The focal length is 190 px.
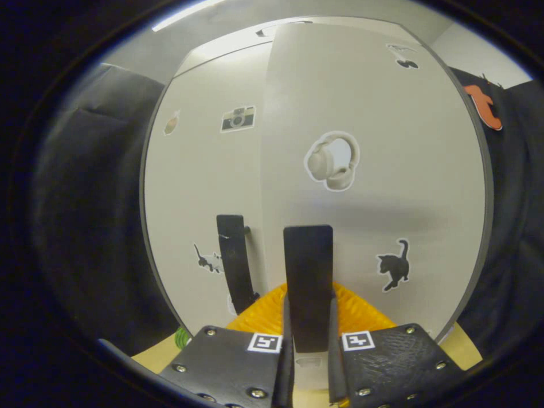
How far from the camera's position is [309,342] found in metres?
0.106

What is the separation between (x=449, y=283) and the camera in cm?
10.9

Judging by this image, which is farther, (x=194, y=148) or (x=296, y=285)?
(x=194, y=148)

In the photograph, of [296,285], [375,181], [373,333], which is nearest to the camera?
[373,333]

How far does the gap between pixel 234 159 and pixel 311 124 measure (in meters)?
0.093

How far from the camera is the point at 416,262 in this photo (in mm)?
128

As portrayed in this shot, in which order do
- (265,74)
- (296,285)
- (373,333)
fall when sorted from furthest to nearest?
1. (265,74)
2. (296,285)
3. (373,333)

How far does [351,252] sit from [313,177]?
8.7cm

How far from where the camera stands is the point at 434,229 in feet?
0.395

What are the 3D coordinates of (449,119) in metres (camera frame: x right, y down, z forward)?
(0.177, -0.107, 0.103)

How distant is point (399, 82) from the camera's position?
0.395 feet

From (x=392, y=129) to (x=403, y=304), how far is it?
20.9 centimetres

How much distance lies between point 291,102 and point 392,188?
0.468 ft

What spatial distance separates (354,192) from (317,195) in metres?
0.034

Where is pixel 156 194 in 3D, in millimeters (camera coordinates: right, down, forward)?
(-193, -18, 260)

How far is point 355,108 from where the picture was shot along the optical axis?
14.3cm

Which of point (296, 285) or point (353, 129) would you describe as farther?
point (353, 129)

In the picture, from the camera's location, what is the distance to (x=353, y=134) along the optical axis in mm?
146

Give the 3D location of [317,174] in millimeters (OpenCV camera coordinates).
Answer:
(41, -31, 161)

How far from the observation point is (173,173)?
0.789 ft

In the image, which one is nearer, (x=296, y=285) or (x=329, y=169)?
(x=296, y=285)

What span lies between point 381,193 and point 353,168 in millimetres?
37

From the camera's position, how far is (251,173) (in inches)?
7.48
